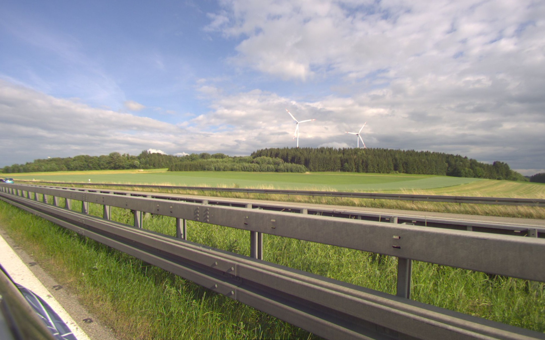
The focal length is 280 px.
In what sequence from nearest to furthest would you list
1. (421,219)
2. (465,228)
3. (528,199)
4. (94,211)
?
(94,211) → (465,228) → (421,219) → (528,199)

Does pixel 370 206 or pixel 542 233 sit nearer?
pixel 542 233

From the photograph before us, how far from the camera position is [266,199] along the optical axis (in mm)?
20464

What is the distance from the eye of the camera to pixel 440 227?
909 cm

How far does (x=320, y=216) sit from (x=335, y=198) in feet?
19.9

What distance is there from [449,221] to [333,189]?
335 inches

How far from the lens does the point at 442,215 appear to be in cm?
1204

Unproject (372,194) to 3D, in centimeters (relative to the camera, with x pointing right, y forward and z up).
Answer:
(578, 1570, -138)

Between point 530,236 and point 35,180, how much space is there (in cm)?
9857

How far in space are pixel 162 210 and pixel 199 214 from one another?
2771 mm

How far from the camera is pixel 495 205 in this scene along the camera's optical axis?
1251 centimetres

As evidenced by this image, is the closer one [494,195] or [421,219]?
[421,219]

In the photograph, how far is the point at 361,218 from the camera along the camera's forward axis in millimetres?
10994

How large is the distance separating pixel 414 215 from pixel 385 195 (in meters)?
3.56

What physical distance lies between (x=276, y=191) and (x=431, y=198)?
9768 mm

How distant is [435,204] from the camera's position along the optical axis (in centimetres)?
1375

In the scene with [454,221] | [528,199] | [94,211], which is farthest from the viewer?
[528,199]

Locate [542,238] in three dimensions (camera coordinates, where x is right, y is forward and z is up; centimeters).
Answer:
(709, 733, -174)

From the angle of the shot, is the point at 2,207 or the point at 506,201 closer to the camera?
the point at 2,207

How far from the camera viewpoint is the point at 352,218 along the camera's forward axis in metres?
11.3

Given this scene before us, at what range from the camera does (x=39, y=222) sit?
735 centimetres

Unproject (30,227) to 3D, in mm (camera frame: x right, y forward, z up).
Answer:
(-5930, 7065, -1415)

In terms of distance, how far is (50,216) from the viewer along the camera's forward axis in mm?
6667
